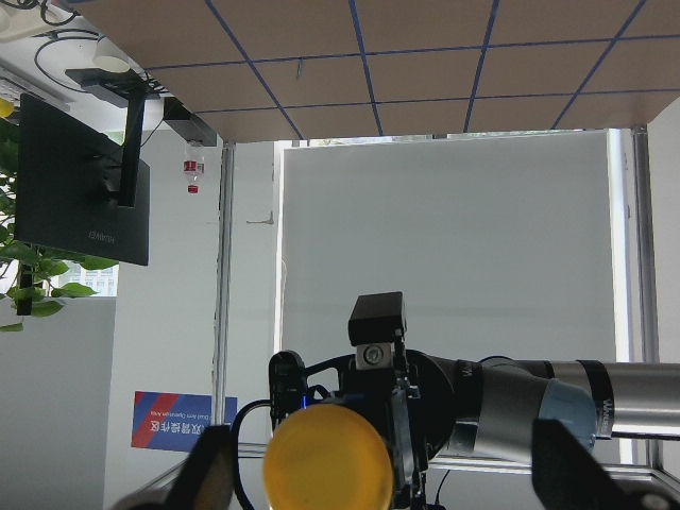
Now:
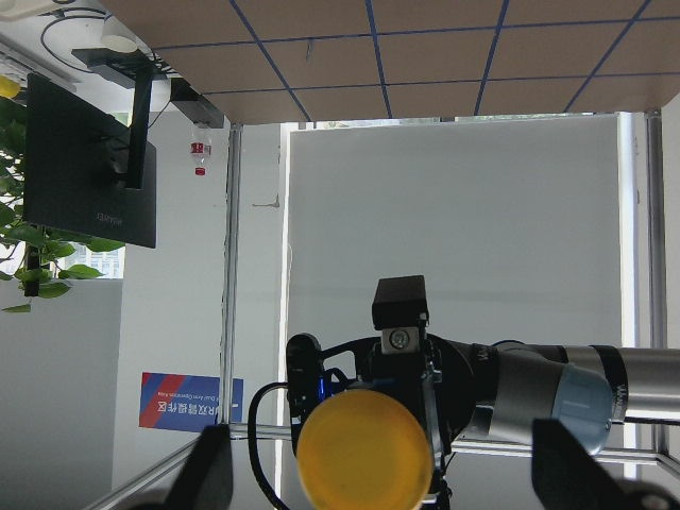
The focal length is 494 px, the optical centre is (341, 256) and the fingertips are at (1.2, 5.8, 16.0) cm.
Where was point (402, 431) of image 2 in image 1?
[364, 445]
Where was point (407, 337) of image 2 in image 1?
[381, 353]
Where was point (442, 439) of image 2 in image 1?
[417, 454]
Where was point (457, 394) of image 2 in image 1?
[437, 410]
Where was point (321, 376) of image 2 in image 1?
[304, 393]
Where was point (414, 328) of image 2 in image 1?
[389, 344]
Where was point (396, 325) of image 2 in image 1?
[371, 341]
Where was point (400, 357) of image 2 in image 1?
[372, 373]
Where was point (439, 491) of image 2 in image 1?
[409, 506]
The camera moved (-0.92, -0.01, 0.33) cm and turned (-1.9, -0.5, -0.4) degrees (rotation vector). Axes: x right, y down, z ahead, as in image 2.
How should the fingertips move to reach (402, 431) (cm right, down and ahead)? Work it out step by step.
In image 1: (364, 445)
Lens distortion: small
With the camera's turn undone = (364, 445) rotated by (1.9, 0.5, 0.4) degrees = (367, 427)
Parallax in x = 367 - 402 = -35 px
Pixels from centre = 367 - 341 = 26 px
Depth = (focal length · move right - pixels from centre · move ahead) / parallax = (494 · (-0.92) - 26 · 0.33) / (-35) = (-454.48 - 8.58) / (-35) = -463.06 / (-35) = 13.2 cm
Right of the camera = (x - centre x) · depth / focal length = (402 - 341) · 13.2 / 494 = 1.6 cm
Down from the camera = (y - centre y) · depth / focal length = (431 - 256) · 13.2 / 494 = 4.7 cm
From the fingertips = (right, down, depth) - fingertips = (1.6, 4.7, 13.2) - (1.2, 5.8, 16.0) = (0.4, -1.1, -2.8) cm
Would closing now pinch that exact spot? maybe
